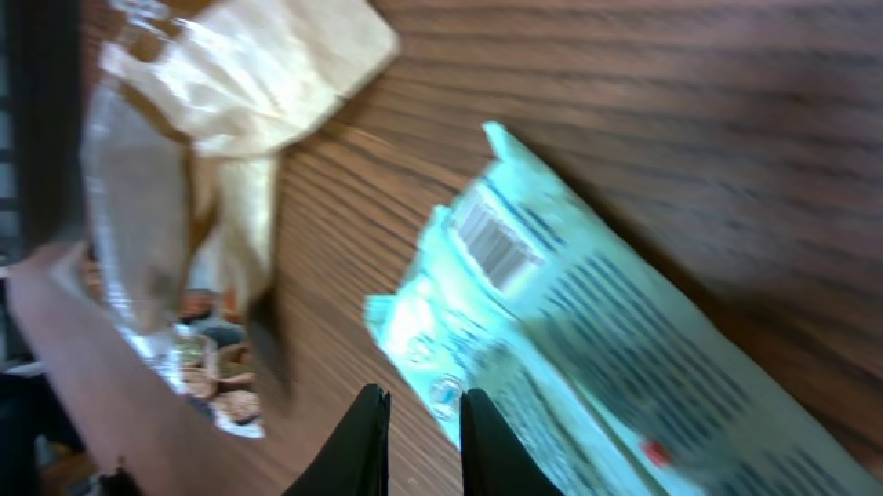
Q1. How far must I push the gripper forward so the fingertips line up with the packet at pixel column 531, row 314?
A) 1.3 centimeters
B) 2.4 centimeters
A1. B) 2.4 centimeters

Q2. How far must I push the gripper forward so the fingertips line up with the barcode?
A) 3.4 centimeters
B) 1.8 centimeters
A2. A) 3.4 centimeters

Q3. Shift the hand to face the packet at pixel column 531, row 314: how much over and up or down?
A) right 2.4 centimeters; up 0.8 centimeters
B) left 2.4 centimeters; up 0.8 centimeters
A3. A) right 2.4 centimeters; up 0.8 centimeters

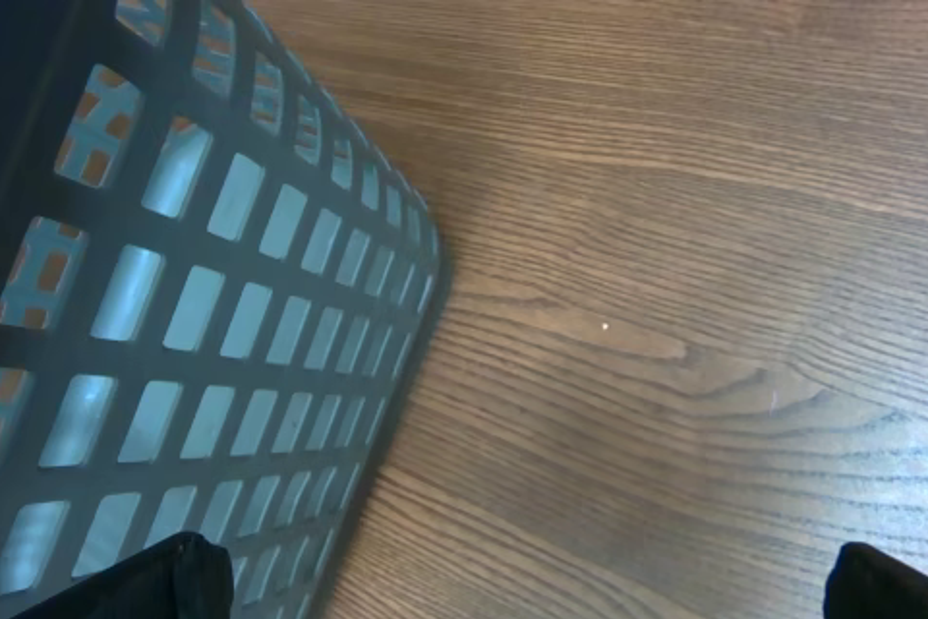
Q4. How far must I push the gripper forward so the fingertips line up with the grey plastic lattice basket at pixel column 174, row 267?
A) 9.8 centimeters
B) 4.8 centimeters
A4. A) 9.8 centimeters

Q5. Shift the hand to face the grey plastic lattice basket: how much over and up or down?
A) left 9.8 centimeters; up 1.5 centimeters
B) right 9.8 centimeters; up 1.5 centimeters
A5. A) left 9.8 centimeters; up 1.5 centimeters

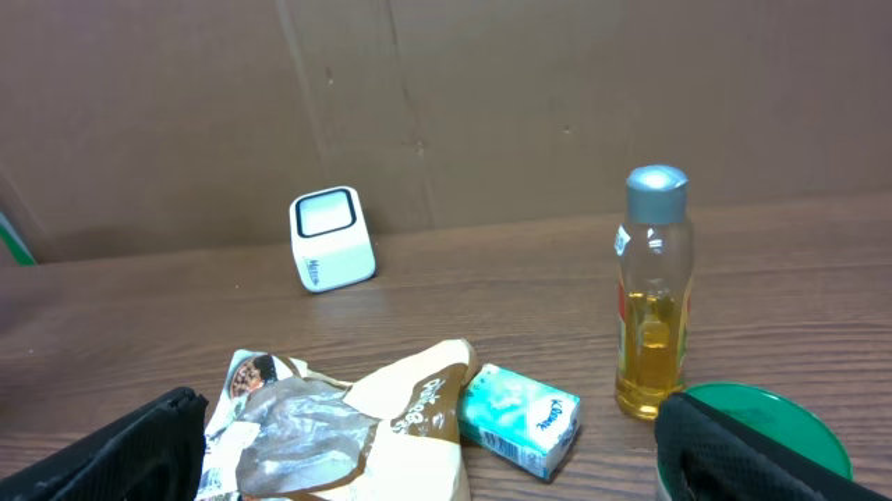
Q6. How far must I push the gripper forward so the fingertips line up with the yellow bottle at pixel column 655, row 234?
A) 16.3 centimeters
B) 47.1 centimeters
C) 23.2 centimeters
D) 33.1 centimeters
A6. A) 16.3 centimeters

Q7. Shift the hand to face the teal packet: how much over and up or down?
A) left 4.9 centimeters; down 14.9 centimeters
B) right 4.9 centimeters; down 14.9 centimeters
C) right 4.9 centimeters; up 14.9 centimeters
D) left 4.9 centimeters; up 14.9 centimeters
A7. B) right 4.9 centimeters; down 14.9 centimeters

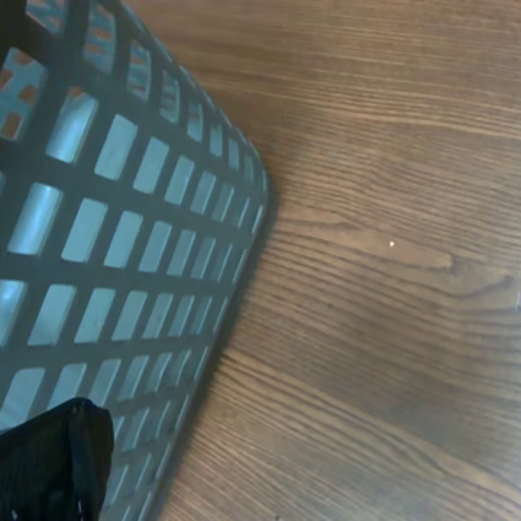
Q8. How far must I push the gripper forward so the fingertips line up with the grey plastic lattice basket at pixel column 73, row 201?
A) 19.6 centimeters
B) 14.0 centimeters
C) 27.5 centimeters
D) 10.0 centimeters
A8. D) 10.0 centimeters

Q9. Shift the hand to face the grey plastic lattice basket: how much over and up or down?
A) left 9.8 centimeters; up 1.4 centimeters
B) right 9.8 centimeters; up 1.4 centimeters
A9. A) left 9.8 centimeters; up 1.4 centimeters

